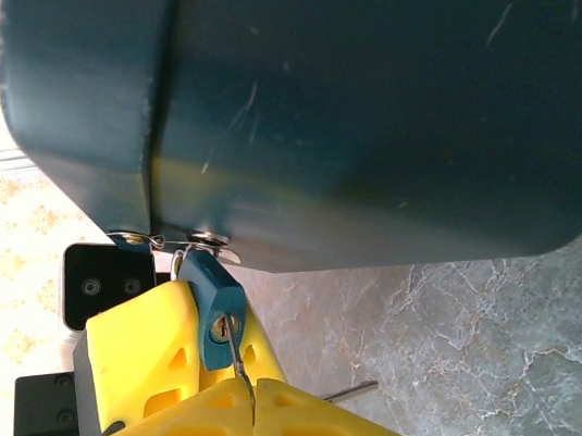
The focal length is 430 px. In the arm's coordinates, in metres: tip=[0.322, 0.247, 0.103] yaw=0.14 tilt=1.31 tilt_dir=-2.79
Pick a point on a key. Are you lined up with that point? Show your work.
Key: pixel (234, 345)
Going straight down, the gripper lands at: (575, 318)
Offset right in the picture ≈ -0.020 m
Offset up in the picture ≈ -0.004 m
Picture right, in the arm's axes = (cos(yaw), sin(yaw)) = (cos(0.14), sin(0.14)) = (0.990, 0.140)
Picture up, in the arm's axes = (-sin(yaw), cos(yaw)) = (-0.140, 0.990)
Move = offset right × picture right + offset up × picture up = -0.020 × (0.990, 0.140) + (-0.004) × (-0.140, 0.990) = (-0.019, -0.007) m
Goal = tip + move = (0.322, 0.247) + (-0.019, -0.007) = (0.303, 0.240) m
Length of the move = √((-0.019)² + (-0.007)²) = 0.02025 m
Lined up (within 0.02 m)? 0.02025 ≥ 0.02, so no
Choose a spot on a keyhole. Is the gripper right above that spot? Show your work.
Keyhole: pixel (218, 328)
Going straight down, the gripper lands at: (575, 318)
Offset right in the picture ≈ -0.022 m
Offset up in the picture ≈ 0.001 m
Picture right, in the arm's axes = (cos(yaw), sin(yaw)) = (cos(0.14), sin(0.14)) = (0.990, 0.140)
Picture up, in the arm's axes = (-sin(yaw), cos(yaw)) = (-0.140, 0.990)
Move = offset right × picture right + offset up × picture up = -0.022 × (0.990, 0.140) + 0.001 × (-0.140, 0.990) = (-0.022, -0.002) m
Goal = tip + move = (0.322, 0.247) + (-0.022, -0.002) = (0.300, 0.245) m
Length of the move = √((-0.022)² + (-0.002)²) = 0.022 m
Lined up (within 0.02 m)? 0.022 ≥ 0.02, so no
